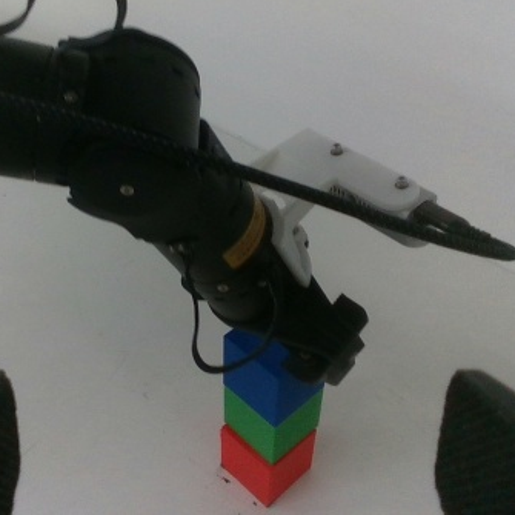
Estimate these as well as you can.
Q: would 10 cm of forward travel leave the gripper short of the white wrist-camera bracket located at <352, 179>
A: Yes.
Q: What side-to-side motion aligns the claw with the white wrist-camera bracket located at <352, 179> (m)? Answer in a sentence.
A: Measured sideways from the fingers, the position of the white wrist-camera bracket located at <352, 179> is 0.080 m right.
